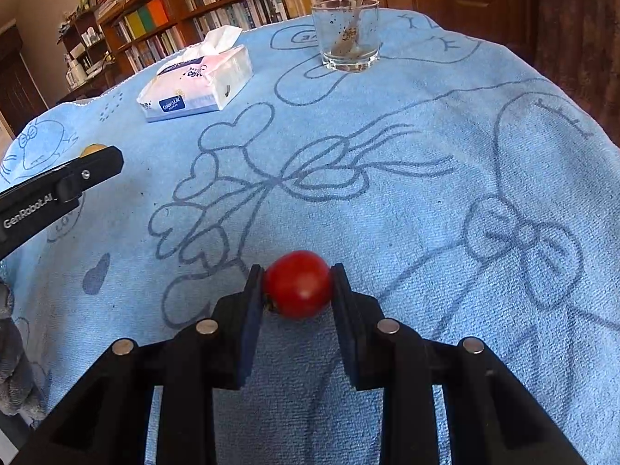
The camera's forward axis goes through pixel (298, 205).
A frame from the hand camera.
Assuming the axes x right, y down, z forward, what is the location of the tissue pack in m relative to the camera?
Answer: (-0.096, -0.118, 0.263)
